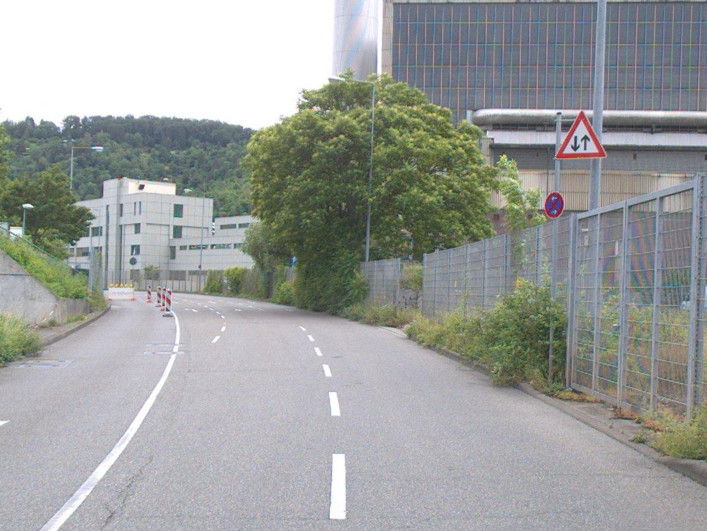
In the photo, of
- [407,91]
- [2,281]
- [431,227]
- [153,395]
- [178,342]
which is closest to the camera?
[153,395]

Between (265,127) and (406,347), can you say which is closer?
(406,347)

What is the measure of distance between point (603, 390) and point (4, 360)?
1323cm

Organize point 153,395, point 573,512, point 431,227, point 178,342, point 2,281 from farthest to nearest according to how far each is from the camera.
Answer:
1. point 431,227
2. point 2,281
3. point 178,342
4. point 153,395
5. point 573,512

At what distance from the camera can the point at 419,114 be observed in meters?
51.9

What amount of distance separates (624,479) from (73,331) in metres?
27.9

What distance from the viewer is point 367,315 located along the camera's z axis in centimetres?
4430

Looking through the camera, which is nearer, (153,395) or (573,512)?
(573,512)

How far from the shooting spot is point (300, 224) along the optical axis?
5524cm

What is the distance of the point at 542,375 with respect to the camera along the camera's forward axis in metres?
15.5

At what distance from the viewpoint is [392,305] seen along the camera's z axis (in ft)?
133

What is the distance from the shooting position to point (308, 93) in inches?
2095

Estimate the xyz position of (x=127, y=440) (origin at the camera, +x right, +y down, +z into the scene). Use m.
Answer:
(-2.38, 1.76, 10.39)

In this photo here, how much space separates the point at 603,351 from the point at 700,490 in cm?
581

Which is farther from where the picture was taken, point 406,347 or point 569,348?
point 406,347

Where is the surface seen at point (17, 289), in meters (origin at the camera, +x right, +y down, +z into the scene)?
(-11.23, 0.77, 33.25)

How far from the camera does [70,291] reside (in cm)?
4015

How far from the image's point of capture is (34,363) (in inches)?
844

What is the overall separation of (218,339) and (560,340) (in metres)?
16.8

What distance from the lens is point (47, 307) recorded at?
34300mm

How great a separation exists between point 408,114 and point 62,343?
28.0 metres

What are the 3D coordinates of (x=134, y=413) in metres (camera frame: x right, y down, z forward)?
(-2.80, 1.81, 12.62)

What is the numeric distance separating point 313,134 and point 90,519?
1733 inches
